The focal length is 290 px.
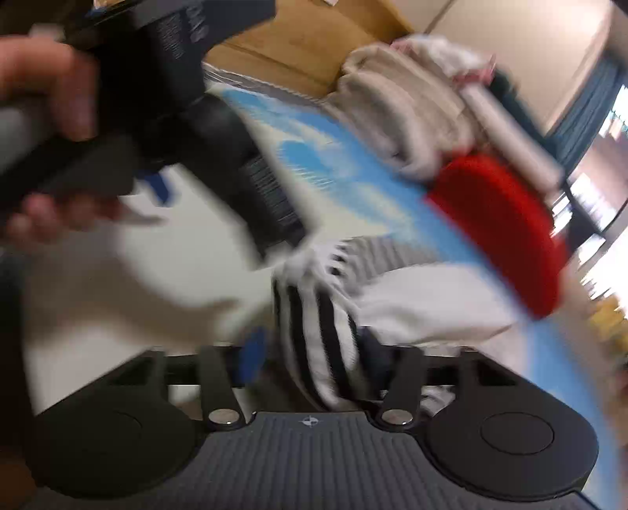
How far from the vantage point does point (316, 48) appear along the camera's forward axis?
93.1cm

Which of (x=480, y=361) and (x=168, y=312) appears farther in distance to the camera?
(x=168, y=312)

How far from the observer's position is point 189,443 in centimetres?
4.5

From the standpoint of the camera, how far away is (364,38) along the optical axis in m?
0.96

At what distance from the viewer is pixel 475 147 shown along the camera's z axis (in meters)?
0.83

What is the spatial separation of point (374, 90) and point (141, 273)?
3.295 feet

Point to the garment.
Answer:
[318, 337]

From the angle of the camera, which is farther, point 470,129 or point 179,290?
point 470,129

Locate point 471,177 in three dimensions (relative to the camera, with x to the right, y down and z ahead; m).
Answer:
(0.486, -0.257, 0.755)

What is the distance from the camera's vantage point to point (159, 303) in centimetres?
18.6

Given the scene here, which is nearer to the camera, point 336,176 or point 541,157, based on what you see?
point 336,176

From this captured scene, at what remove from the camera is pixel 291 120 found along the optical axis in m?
0.68

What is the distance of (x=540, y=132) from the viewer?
73.0cm

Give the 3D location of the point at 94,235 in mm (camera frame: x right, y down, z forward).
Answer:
(-176, -22, 188)

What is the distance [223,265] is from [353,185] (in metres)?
0.38

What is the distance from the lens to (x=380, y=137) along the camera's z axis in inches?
35.72

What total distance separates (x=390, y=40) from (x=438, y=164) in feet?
2.36

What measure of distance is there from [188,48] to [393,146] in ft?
3.00
